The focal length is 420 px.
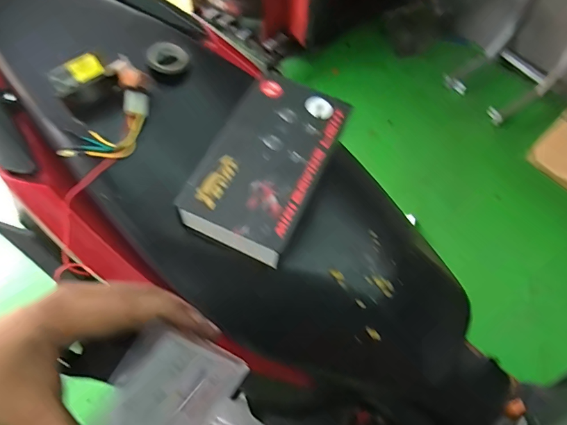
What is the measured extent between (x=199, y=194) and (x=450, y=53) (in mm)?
1888

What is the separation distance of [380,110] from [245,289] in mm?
1505

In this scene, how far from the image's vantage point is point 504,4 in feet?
6.016

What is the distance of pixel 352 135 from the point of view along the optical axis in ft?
6.305

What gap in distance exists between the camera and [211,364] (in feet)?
1.082

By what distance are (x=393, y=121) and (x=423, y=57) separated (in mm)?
356

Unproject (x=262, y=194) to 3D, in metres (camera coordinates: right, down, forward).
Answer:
(-0.023, -0.020, 0.456)

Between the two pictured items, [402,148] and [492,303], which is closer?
[492,303]

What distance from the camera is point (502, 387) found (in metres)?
0.902

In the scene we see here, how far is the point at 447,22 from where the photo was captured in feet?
6.441

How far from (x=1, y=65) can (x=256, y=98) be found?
39.7 cm

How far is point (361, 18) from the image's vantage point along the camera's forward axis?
1.912 m

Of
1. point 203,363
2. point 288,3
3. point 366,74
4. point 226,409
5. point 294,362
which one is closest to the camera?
point 203,363

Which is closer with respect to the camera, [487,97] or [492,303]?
[492,303]

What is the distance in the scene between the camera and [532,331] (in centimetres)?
127.7

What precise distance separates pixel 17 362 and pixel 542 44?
2192 mm

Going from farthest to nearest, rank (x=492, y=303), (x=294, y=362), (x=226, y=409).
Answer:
(x=492, y=303), (x=226, y=409), (x=294, y=362)

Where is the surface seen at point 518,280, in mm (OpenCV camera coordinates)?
(818, 238, 1450)

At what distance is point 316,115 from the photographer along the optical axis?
0.515 metres

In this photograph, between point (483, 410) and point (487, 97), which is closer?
point (483, 410)

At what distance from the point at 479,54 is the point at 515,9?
21.9 centimetres

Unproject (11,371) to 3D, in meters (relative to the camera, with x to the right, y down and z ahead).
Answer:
(-0.156, 0.091, 0.239)

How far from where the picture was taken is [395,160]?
1.879 metres
